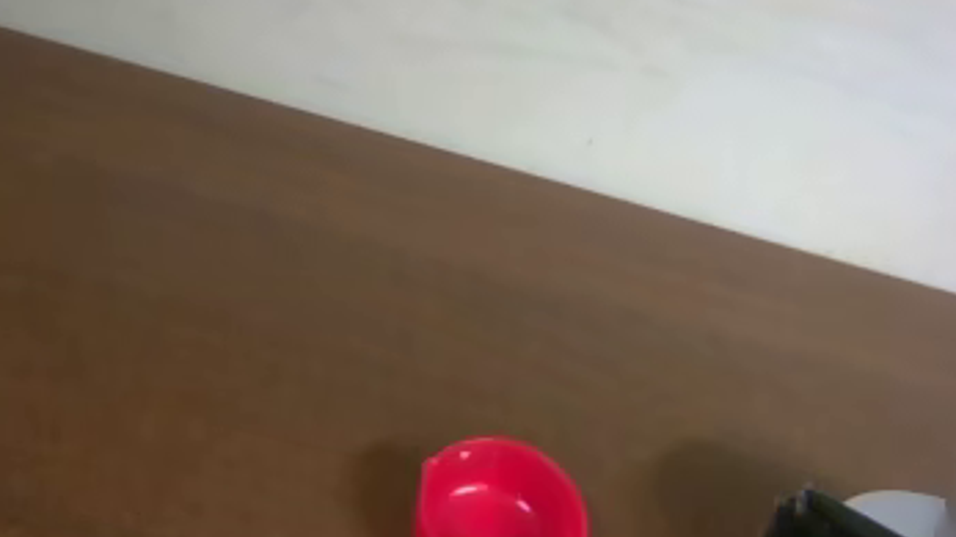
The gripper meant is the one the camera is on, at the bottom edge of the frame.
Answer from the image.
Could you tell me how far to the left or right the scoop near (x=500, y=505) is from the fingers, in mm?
Right by 50 mm.

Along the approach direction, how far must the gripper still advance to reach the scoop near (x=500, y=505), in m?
0.175 m.

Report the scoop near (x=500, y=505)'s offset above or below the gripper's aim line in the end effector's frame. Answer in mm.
Down by 165 mm.

